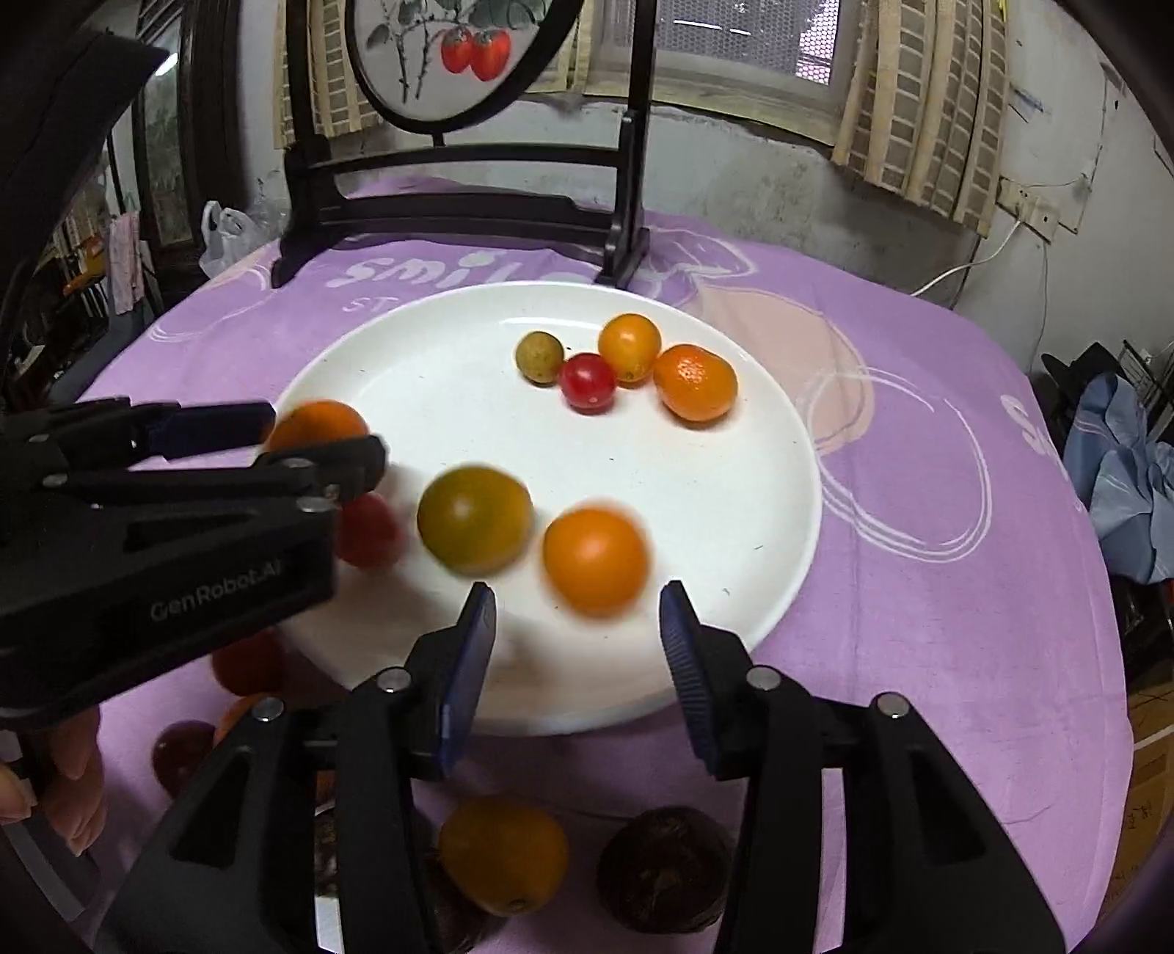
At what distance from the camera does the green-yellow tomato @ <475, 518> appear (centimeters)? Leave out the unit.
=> 14.9
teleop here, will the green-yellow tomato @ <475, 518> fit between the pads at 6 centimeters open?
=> Yes
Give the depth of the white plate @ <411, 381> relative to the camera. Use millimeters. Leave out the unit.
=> 241
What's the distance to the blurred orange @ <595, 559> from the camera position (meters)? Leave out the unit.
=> 0.140
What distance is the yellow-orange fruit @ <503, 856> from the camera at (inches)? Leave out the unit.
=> 3.4
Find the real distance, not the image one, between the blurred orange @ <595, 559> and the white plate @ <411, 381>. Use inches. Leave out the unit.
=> 6.5
